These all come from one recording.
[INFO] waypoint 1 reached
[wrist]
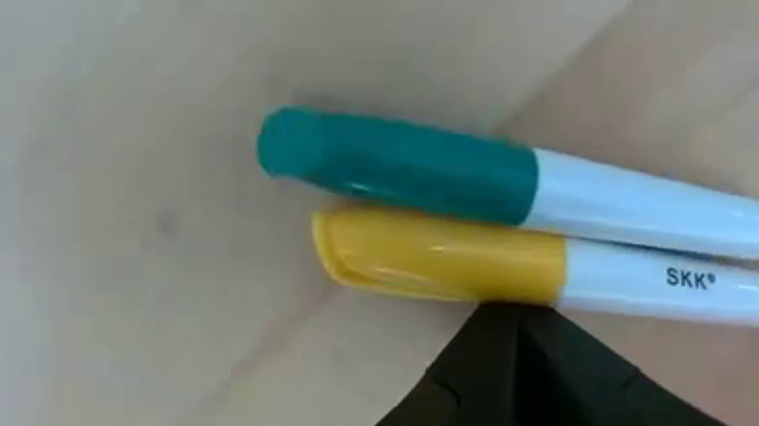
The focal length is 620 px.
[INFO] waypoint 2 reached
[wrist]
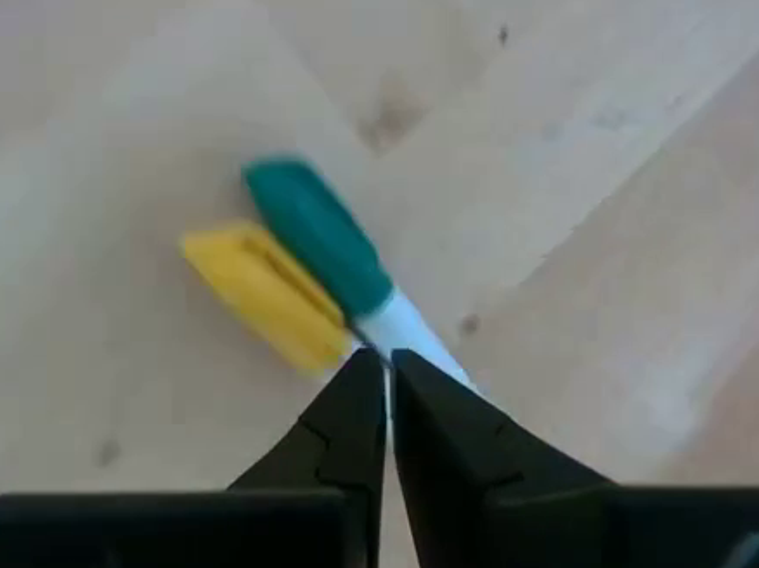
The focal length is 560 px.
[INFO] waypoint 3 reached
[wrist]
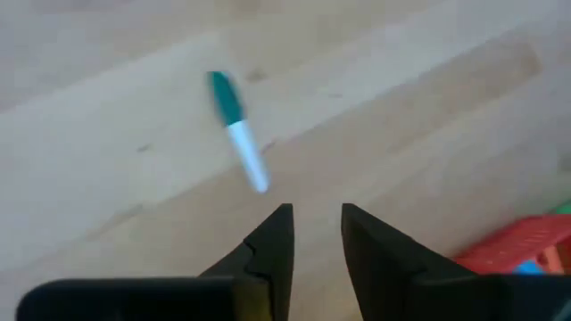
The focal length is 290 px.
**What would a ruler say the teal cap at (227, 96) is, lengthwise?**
Somewhere around 1.6 inches.

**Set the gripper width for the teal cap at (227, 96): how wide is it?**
Approximately 0.6 inches.

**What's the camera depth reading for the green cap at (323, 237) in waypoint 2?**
It's roughly 4.6 inches from the lens.

